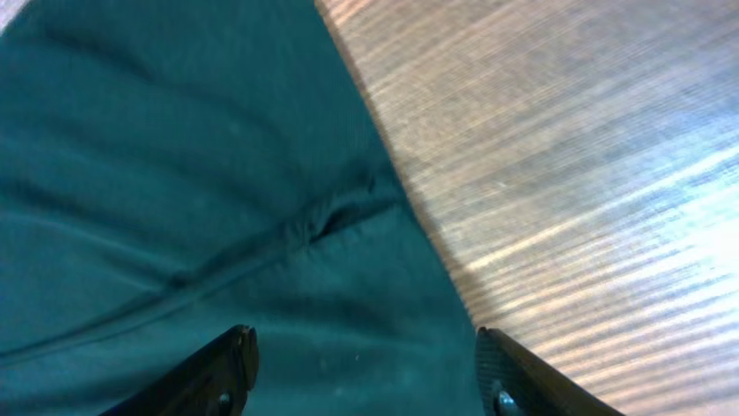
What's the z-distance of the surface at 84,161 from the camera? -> 20.5 centimeters
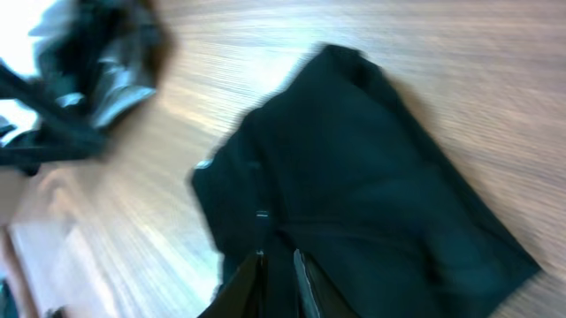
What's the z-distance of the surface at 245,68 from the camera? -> 30.2 centimeters
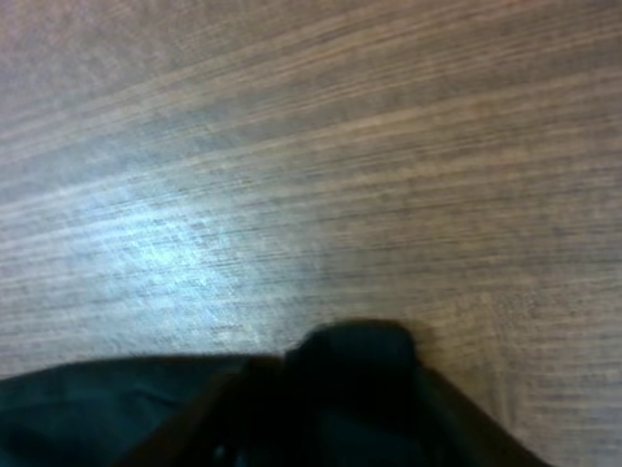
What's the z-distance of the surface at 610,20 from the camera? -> 8.4 centimeters
